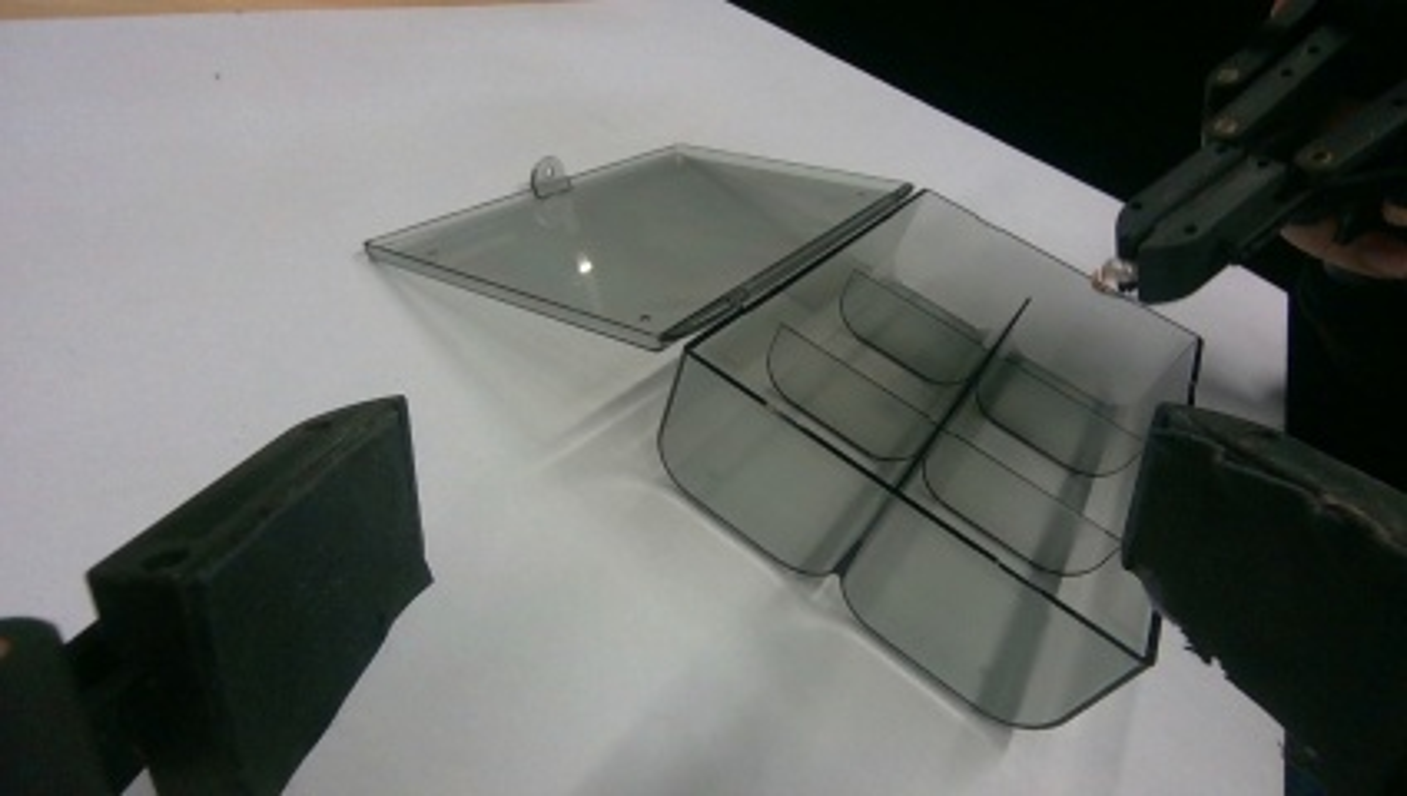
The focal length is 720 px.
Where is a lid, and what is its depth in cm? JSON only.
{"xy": [638, 247], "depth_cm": 29.2}
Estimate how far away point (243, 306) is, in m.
0.209
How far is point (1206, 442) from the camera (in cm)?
7.6
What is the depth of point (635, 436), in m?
0.216
